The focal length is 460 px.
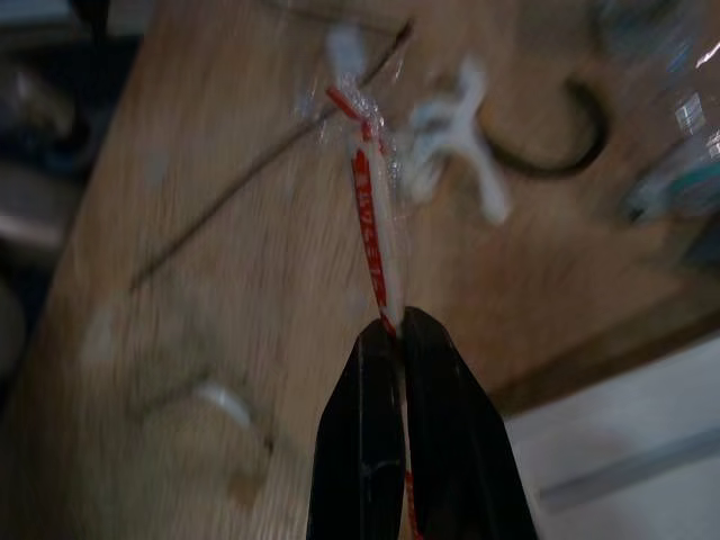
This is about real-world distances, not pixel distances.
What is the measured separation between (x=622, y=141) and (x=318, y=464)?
0.924 ft

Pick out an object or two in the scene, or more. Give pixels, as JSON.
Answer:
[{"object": "thin red-and-white wrapper", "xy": [372, 224]}]

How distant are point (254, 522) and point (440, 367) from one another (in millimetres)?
211

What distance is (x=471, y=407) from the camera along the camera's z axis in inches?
2.83

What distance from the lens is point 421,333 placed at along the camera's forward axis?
0.087 m

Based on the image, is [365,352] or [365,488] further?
[365,352]

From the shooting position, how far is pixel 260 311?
27.0 centimetres

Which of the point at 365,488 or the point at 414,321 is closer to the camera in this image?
the point at 365,488

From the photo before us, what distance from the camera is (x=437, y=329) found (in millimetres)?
89

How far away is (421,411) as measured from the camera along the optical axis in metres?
0.073

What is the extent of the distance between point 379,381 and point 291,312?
195mm

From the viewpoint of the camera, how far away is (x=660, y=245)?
255 mm

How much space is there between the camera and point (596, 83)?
0.927 feet

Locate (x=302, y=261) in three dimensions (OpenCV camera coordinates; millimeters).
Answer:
(-35, -2, 275)

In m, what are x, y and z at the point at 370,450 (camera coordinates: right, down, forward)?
(0.002, 0.027, 0.067)

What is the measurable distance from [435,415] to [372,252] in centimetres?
3.5

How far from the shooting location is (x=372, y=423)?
71 millimetres
